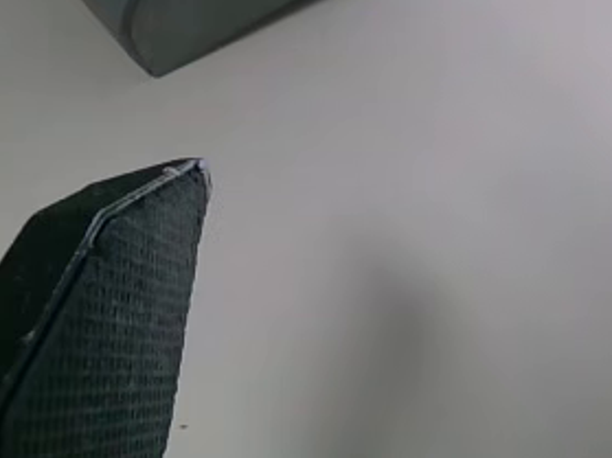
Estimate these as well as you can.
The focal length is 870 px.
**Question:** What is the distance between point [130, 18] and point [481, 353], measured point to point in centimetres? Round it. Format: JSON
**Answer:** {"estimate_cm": 11}

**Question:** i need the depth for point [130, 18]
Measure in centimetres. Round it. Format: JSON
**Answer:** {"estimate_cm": 20}

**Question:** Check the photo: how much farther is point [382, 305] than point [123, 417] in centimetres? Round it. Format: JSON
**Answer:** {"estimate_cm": 8}

